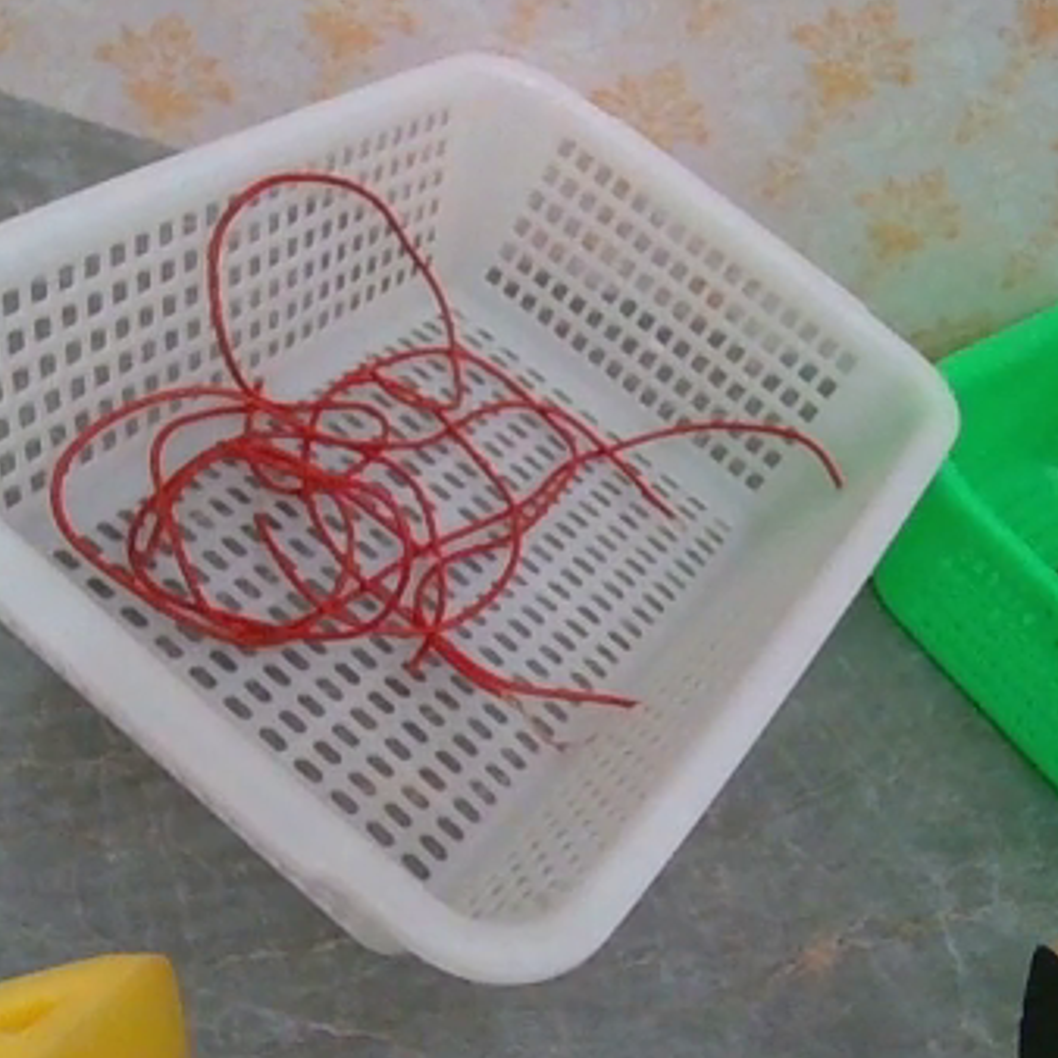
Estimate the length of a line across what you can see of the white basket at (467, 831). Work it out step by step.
Physical size ≈ 26.5 cm
Opposite edges: (108, 183), (749, 744)
Apparent size = √((749 - 108)² + (744 - 183)²) = 852 px
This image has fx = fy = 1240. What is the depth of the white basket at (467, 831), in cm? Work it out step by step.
Distance from the camera = focal length × physical size / apparent size = 1240 × 26.5 / 852 = 38.6 cm
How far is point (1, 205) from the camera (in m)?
0.516
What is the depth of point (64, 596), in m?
0.298
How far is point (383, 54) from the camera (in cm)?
55.1
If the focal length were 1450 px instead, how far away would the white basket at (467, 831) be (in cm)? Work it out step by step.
Distance from the camera = focal length × physical size / apparent size = 1450 × 26.5 / 852 = 45.1 cm
